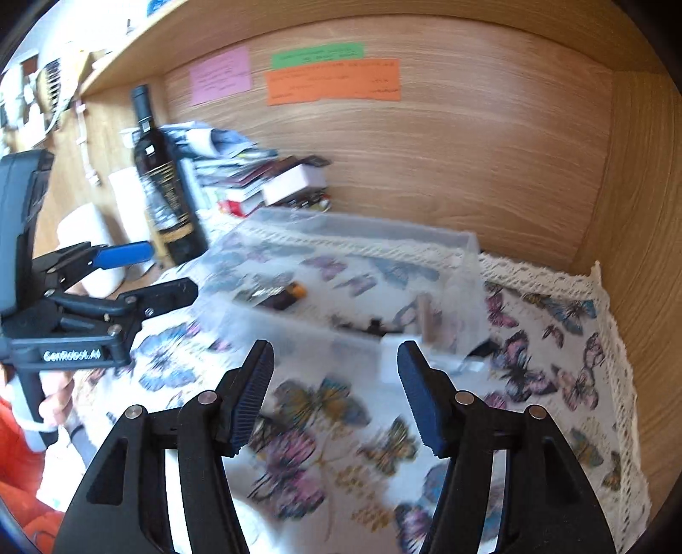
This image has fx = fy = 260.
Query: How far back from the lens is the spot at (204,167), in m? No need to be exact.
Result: approximately 0.33 m
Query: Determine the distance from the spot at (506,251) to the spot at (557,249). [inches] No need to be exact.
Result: approximately 4 in
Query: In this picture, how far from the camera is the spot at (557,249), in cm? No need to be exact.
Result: approximately 30 cm
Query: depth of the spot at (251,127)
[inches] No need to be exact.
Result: approximately 15 in
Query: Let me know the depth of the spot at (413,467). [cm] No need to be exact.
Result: approximately 15 cm
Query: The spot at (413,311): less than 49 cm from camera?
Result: yep
